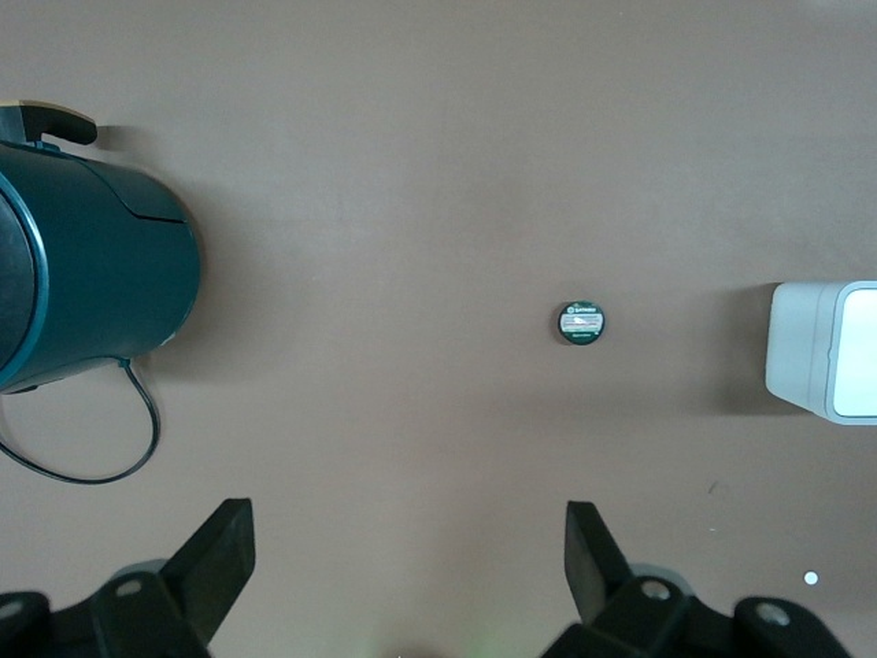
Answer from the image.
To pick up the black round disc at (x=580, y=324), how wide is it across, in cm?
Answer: 5.5 centimetres
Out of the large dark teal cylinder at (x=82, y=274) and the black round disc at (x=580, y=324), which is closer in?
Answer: The large dark teal cylinder
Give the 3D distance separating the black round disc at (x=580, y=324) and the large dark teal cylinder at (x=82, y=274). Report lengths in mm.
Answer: 502 millimetres
